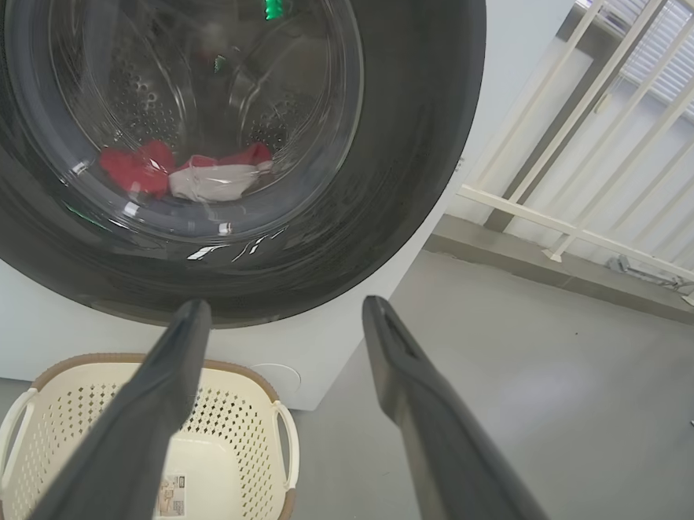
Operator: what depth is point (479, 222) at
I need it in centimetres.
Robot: Maybe 173 cm.
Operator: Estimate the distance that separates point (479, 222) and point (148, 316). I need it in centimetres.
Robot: It comes to 156 cm.
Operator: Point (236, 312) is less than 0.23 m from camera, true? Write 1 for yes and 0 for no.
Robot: 0
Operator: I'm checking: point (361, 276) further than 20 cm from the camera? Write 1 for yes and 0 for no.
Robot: 1
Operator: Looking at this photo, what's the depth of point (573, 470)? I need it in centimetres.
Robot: The depth is 84 cm.
